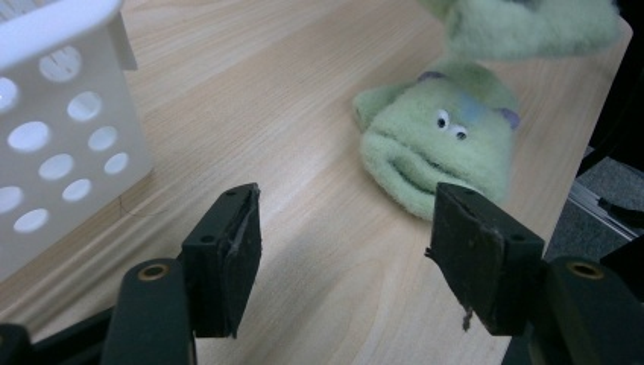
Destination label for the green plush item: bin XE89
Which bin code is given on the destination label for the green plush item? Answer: The bin code given is XE89.
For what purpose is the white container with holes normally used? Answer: It is normally used for storing or carrying items.
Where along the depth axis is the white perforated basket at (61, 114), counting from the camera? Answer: About 87 mm from the camera.
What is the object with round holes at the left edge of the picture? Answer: A white plastic basket.
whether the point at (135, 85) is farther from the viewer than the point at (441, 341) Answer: yes
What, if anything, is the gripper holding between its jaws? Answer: Nothing.
